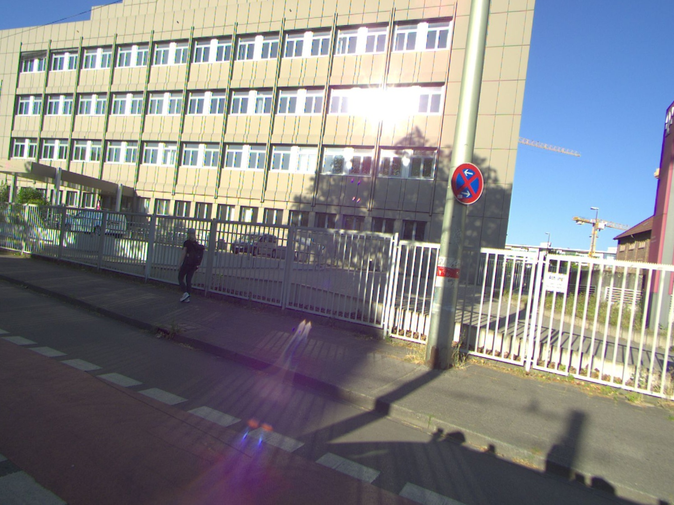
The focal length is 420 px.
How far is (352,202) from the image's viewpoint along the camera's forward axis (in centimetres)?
3256

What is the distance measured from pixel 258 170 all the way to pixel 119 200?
1358cm

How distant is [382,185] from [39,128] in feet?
126

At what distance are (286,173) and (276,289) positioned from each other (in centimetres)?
2574

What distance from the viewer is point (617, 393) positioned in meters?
6.06

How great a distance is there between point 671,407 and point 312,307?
6331 millimetres

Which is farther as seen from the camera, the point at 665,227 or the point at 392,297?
the point at 665,227

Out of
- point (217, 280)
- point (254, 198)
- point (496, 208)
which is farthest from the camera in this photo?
point (254, 198)

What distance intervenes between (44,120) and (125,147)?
11.9 meters

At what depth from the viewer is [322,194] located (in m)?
33.5

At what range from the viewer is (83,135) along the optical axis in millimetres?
42181

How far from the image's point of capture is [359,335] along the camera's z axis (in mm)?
8089

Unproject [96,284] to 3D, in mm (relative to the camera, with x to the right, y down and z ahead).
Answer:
(-6485, 837, 10957)

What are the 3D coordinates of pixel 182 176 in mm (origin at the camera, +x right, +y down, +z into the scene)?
(-14255, -6750, 38052)

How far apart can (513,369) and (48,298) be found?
9.69m

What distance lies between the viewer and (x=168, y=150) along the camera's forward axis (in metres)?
39.1

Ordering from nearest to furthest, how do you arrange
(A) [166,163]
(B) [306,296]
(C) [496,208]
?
(B) [306,296] < (C) [496,208] < (A) [166,163]

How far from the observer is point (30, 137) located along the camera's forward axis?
44.6 meters

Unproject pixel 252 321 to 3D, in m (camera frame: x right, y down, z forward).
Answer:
(-1.70, 1.35, 8.30)

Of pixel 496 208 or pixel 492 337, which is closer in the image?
pixel 492 337

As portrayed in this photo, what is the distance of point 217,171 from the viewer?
36.6m

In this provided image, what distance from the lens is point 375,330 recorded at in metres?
8.11

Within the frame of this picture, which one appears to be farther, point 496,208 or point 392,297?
point 496,208
